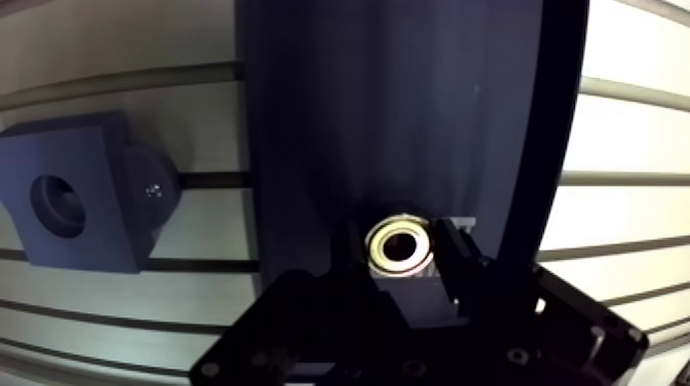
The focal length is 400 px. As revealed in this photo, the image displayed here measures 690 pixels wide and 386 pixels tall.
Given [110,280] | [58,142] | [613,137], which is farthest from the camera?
[110,280]

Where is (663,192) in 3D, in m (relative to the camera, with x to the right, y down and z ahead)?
(0.214, -0.003, 0.185)

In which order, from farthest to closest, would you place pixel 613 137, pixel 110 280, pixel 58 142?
pixel 110 280, pixel 613 137, pixel 58 142

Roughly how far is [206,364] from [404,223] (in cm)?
10.9

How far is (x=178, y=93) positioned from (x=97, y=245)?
3.23 inches

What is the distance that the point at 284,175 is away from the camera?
17.0 centimetres

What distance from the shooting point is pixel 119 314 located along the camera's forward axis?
219 millimetres

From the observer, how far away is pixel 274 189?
6.80 inches

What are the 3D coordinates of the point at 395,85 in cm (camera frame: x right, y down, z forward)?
(2.6, -4.5, 15.2)

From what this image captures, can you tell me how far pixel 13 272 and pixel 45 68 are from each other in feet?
0.504

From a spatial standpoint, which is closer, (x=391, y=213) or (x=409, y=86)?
(x=409, y=86)

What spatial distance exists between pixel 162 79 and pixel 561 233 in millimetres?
221

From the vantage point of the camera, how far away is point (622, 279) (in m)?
0.217

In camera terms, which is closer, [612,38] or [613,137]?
[612,38]

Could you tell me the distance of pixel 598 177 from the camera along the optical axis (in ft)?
0.599

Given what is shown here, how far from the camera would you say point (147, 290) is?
0.684 feet

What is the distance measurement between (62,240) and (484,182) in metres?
0.206

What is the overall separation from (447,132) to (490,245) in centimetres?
6.7

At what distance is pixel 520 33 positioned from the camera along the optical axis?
14.0cm

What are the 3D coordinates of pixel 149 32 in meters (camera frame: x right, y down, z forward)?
(-0.076, -0.070, 0.143)

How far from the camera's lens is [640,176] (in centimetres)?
18.3

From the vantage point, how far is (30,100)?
0.157 meters

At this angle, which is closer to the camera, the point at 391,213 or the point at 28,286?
the point at 391,213
